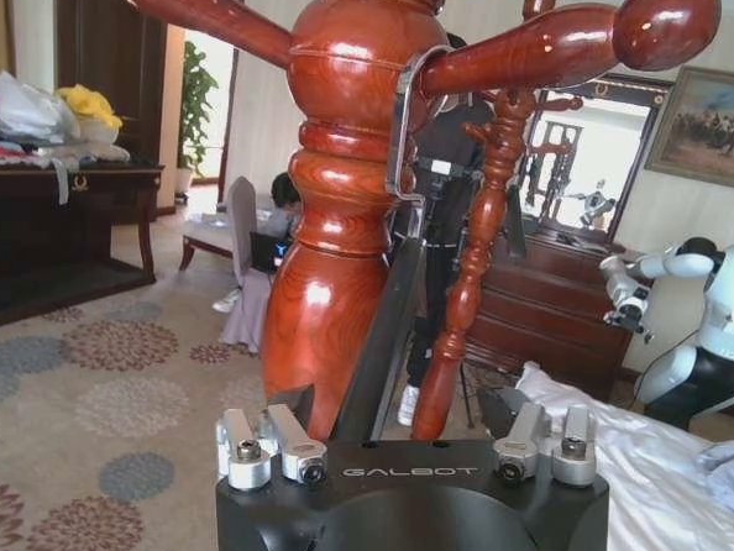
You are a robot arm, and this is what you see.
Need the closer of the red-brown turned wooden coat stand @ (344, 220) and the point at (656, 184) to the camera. That would be the red-brown turned wooden coat stand @ (344, 220).
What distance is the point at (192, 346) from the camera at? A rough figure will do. Approximately 263 centimetres.
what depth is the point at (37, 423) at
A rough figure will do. 185 centimetres.
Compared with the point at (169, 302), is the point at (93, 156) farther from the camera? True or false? False
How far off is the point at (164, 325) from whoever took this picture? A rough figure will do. That's 280 centimetres.
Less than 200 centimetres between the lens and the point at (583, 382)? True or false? False
